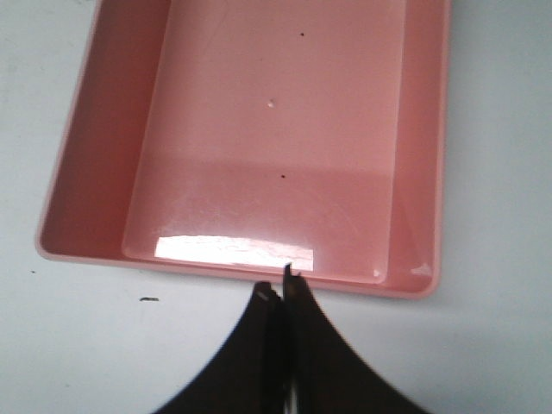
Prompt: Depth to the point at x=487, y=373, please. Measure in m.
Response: 0.320 m

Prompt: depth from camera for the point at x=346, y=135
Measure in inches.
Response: 14.6 in

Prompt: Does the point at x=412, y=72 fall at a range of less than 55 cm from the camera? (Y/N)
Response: Y

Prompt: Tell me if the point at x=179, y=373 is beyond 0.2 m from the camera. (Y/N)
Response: Y

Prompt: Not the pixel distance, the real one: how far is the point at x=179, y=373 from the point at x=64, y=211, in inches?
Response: 6.0 in

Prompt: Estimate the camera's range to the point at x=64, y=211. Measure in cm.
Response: 27.7 cm

